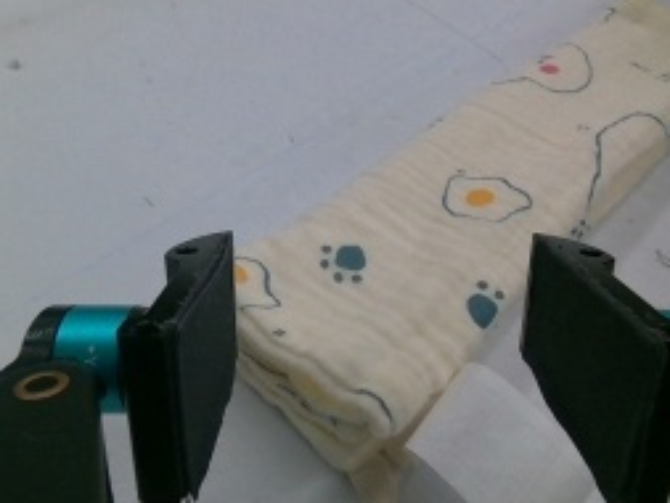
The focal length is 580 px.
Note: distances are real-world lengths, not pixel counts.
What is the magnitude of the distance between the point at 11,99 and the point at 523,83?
0.216 metres

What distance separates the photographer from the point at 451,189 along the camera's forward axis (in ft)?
0.668

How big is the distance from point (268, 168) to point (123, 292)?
7.7 cm

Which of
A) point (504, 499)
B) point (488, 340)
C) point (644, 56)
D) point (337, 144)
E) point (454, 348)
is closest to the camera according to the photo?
point (504, 499)

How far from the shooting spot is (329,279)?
176 millimetres

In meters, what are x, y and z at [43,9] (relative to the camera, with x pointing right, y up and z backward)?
(-0.142, 0.118, -0.276)

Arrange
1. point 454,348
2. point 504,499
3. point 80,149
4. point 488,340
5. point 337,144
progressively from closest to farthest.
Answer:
point 504,499, point 454,348, point 488,340, point 80,149, point 337,144

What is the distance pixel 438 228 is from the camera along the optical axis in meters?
0.190

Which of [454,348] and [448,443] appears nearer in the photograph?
[448,443]

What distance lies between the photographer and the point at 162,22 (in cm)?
28.1

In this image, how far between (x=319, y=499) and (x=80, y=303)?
0.097 meters

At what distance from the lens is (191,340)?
0.256ft

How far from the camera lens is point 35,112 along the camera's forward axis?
234 mm

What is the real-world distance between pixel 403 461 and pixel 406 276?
0.054 meters

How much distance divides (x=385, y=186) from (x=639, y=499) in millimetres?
141

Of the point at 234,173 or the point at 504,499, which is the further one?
the point at 234,173

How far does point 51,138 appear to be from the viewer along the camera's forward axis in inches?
8.88

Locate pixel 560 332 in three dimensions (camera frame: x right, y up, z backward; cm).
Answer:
(3.7, -1.3, -9.5)

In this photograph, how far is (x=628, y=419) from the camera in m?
0.076

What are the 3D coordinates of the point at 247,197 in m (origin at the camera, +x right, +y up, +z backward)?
(-0.034, 0.021, -0.221)

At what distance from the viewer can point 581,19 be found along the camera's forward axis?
1.109 feet

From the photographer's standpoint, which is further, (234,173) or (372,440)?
(234,173)
